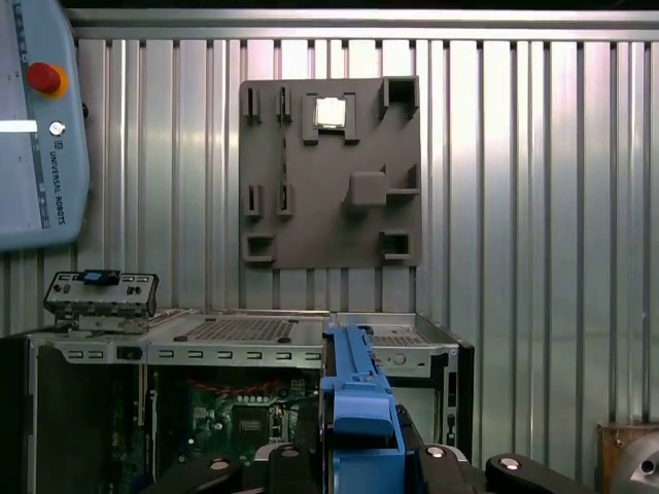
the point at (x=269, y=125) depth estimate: 46.5 centimeters
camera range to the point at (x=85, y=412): 39.5 centimeters
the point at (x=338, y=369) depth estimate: 17.0 centimeters
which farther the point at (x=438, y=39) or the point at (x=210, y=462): the point at (x=438, y=39)
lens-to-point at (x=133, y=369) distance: 45.7 centimeters
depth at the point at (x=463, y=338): 47.5 centimeters
